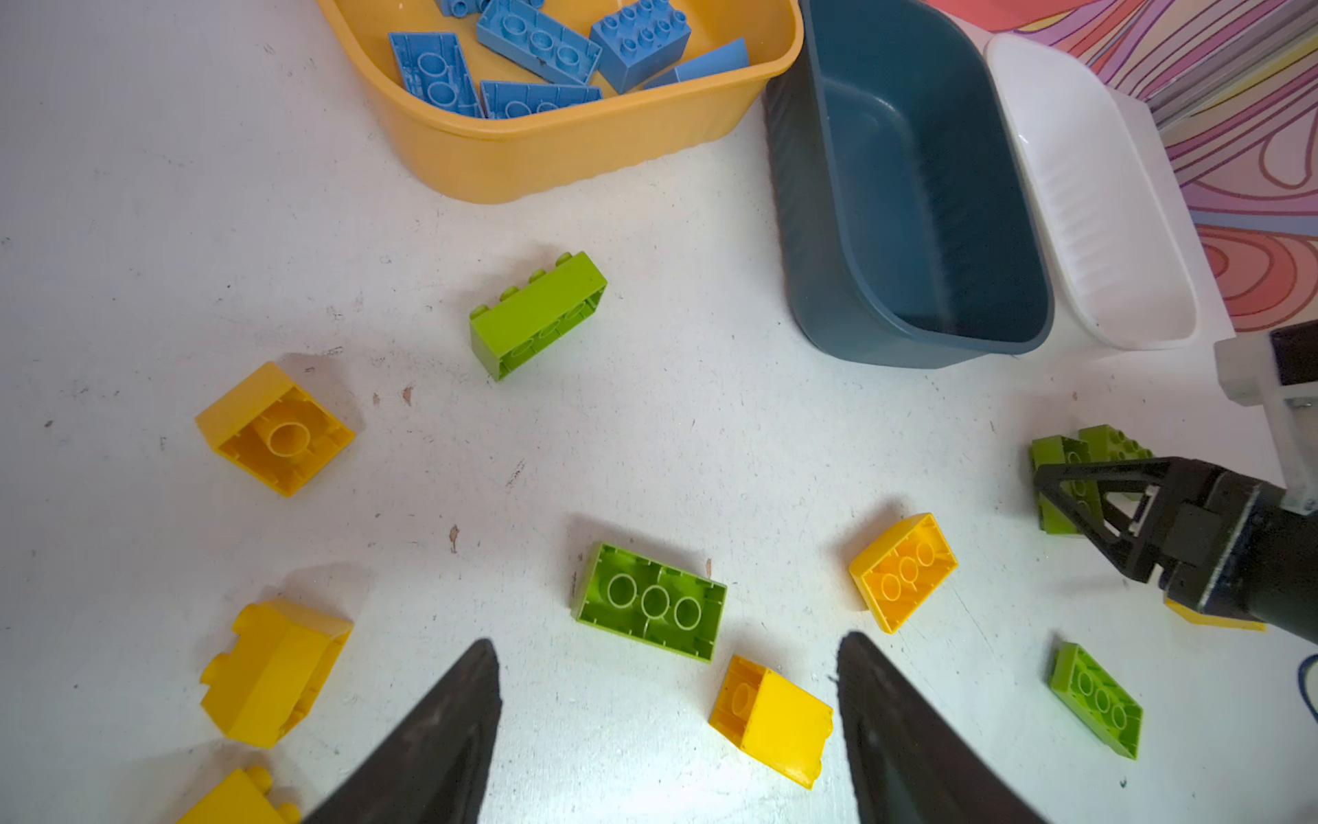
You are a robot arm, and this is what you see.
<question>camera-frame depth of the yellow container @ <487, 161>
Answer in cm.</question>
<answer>20.4 centimeters</answer>
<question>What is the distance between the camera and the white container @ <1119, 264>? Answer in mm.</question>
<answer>391 millimeters</answer>
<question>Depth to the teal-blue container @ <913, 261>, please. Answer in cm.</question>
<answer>34.6 centimeters</answer>
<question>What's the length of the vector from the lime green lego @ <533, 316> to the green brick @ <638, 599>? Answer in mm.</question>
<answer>126 millimeters</answer>
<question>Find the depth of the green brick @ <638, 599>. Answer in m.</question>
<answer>0.204 meters</answer>
